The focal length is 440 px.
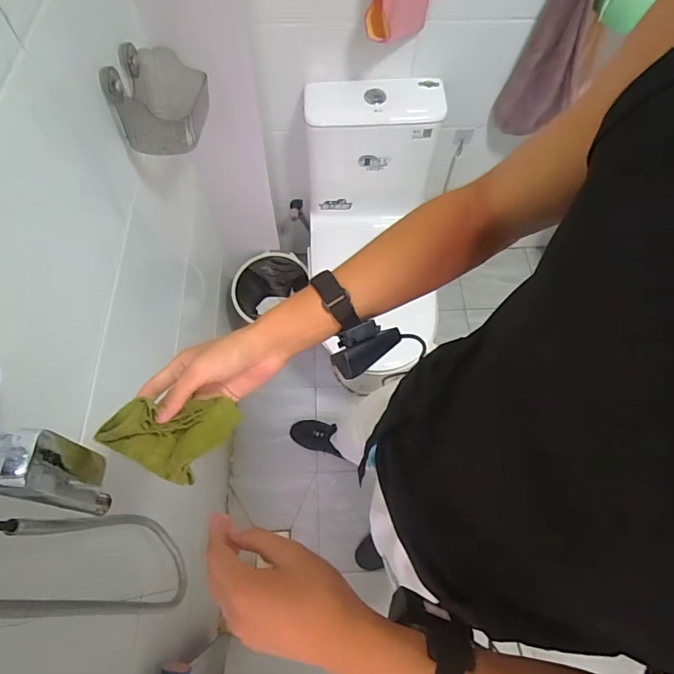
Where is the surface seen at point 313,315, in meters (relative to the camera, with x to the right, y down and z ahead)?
(-0.024, -0.021, 0.439)

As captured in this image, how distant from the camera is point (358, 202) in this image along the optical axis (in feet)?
4.68

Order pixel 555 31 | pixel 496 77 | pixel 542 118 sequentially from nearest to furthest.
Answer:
pixel 555 31, pixel 542 118, pixel 496 77

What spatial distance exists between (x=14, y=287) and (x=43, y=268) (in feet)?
0.25

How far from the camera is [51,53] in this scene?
90.1cm

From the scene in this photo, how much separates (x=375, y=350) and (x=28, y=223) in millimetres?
972

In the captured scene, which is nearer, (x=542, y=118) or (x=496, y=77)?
(x=542, y=118)

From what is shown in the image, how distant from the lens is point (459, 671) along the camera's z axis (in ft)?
1.07

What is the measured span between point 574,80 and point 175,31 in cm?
105.8

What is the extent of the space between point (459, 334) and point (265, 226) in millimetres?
908

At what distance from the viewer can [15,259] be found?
1.02 metres

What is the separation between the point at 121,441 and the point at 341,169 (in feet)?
3.62

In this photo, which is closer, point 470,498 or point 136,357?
point 470,498

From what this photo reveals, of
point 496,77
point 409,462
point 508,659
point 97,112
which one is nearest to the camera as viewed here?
point 508,659

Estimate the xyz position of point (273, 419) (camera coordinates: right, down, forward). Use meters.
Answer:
(-0.226, 0.296, 1.582)

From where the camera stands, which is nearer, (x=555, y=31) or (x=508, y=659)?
(x=508, y=659)

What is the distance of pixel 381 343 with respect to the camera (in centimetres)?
43.9

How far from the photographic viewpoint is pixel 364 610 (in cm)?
33.5

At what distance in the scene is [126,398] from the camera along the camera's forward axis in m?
1.23

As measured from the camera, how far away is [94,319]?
1.16 metres

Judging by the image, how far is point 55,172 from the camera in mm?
973

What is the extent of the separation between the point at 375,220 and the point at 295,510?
1009 millimetres

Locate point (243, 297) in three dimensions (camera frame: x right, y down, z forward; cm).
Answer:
(-33.6, -14.2, 158.3)
